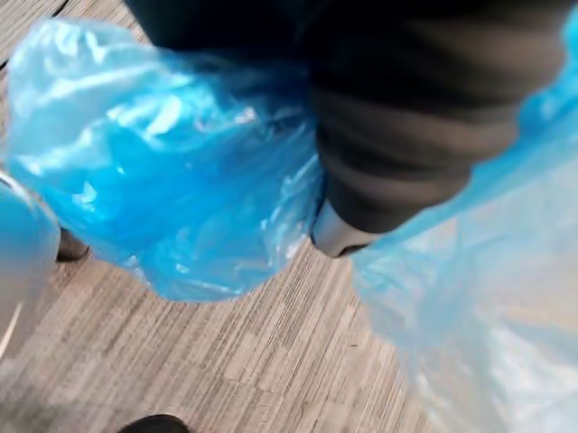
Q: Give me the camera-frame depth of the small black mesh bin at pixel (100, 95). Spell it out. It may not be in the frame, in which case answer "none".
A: none
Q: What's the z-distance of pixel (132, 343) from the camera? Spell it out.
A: fifty-two centimetres
